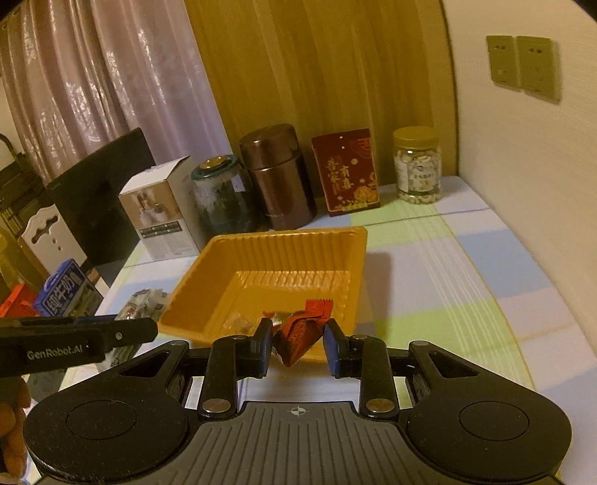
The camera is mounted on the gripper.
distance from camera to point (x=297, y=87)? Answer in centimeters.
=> Around 48.2 centimetres.
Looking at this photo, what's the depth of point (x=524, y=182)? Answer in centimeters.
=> Around 33.7 centimetres.
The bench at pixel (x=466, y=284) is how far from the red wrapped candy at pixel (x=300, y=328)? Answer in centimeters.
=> Around 32.3 centimetres.
